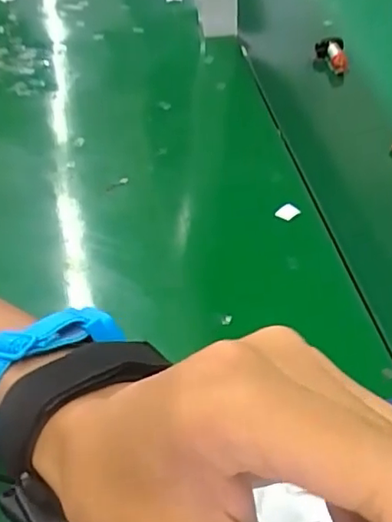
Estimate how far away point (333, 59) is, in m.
0.661
